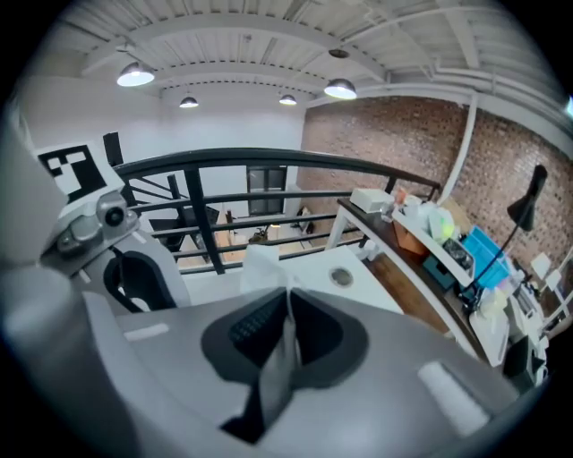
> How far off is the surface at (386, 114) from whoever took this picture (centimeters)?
The camera is 198.4 cm from the surface at (386, 114).
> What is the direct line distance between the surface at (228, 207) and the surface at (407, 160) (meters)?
Somewhere around 6.290 m.
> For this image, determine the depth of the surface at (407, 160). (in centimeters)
Its depth is about 187.7 cm.
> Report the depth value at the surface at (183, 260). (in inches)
Somewhere near 115.6 in.
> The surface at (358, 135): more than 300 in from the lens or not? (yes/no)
no
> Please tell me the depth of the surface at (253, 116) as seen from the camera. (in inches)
It's 168.3 in away.
